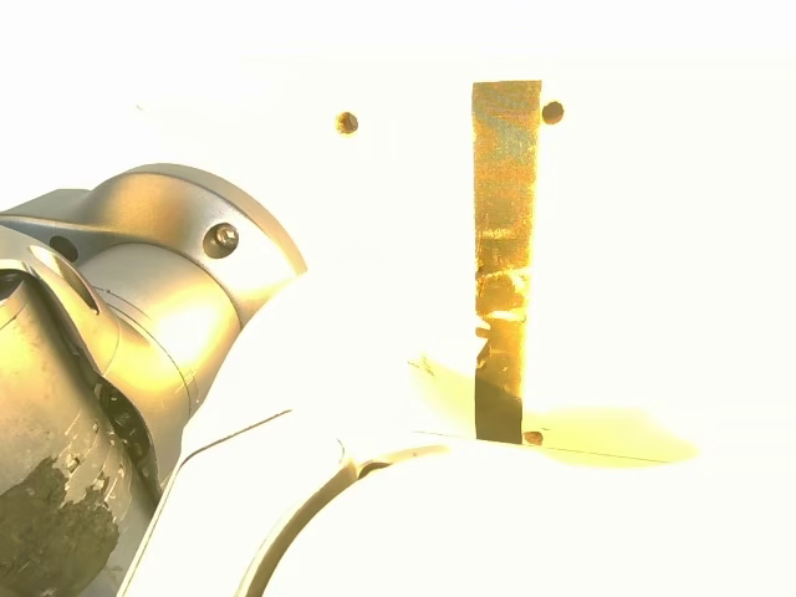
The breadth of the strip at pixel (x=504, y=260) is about 19 mm.
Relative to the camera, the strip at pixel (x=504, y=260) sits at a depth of 173 mm.
